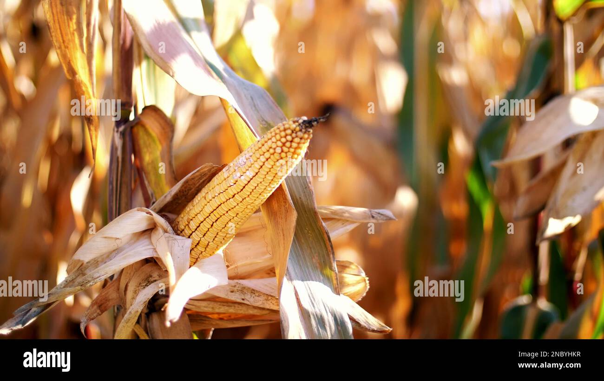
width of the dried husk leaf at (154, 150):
0.038 meters.
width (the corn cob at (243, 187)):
0.041 meters.
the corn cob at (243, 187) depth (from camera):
0.528 meters.
